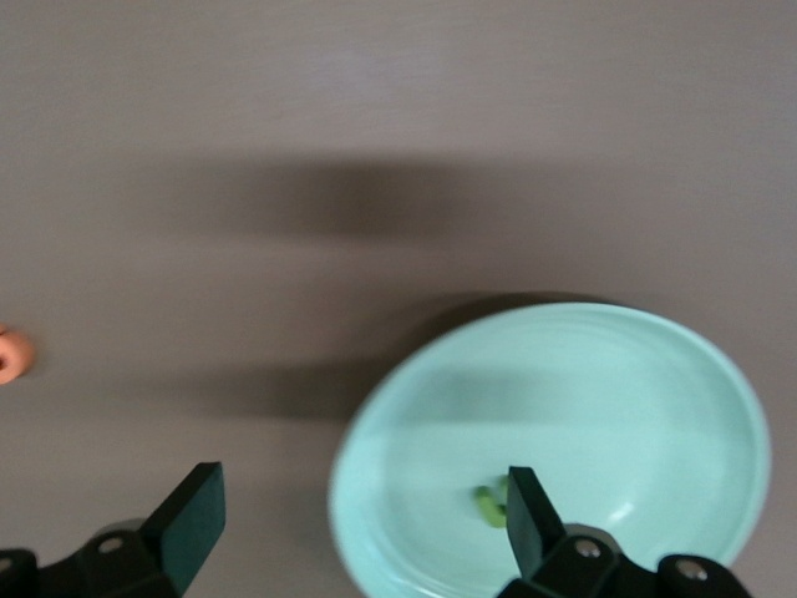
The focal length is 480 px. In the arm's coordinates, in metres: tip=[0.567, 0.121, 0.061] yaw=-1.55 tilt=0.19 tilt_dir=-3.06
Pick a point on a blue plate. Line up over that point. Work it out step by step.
Blue plate: pixel (638, 424)
Spot straight below the gripper: (374, 407)
Error right in the image ≈ 0.127 m
Error up in the image ≈ -0.023 m
Image right, in the arm's axes = (cos(yaw), sin(yaw)) = (cos(-1.55), sin(-1.55)) = (0.021, -1.000)
Image up, in the arm's axes = (-sin(yaw), cos(yaw)) = (1.000, 0.021)
Move = error right × image right + error up × image up = 0.127 × (0.021, -1.000) + (-0.023) × (1.000, 0.021) = (-0.020, -0.127) m
New position = tip + move = (0.567, 0.121) + (-0.020, -0.127) = (0.547, -0.006) m
Length of the move = √((-0.020)² + (-0.127)²) = 0.129 m
Lined up before the move (within 0.02 m)? 0.129 ≥ 0.02, so no
